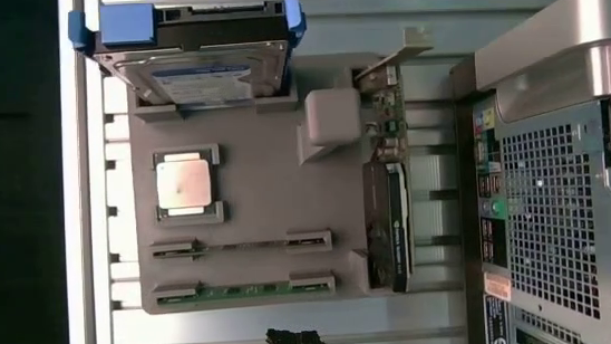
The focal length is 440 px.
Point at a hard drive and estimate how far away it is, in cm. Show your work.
Location: (191, 58)
Opposite edges: (94, 59), (291, 51)
Size in pixels = √((291 - 94)² + (59 - 51)²) = 197 px
Physical size ≈ 10.5 cm
Depth = focal length · physical size / size in pixels = 440 · 10.5 / 197 = 23.5 cm
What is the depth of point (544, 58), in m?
0.249
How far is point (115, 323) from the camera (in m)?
0.370
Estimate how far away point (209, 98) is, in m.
0.330
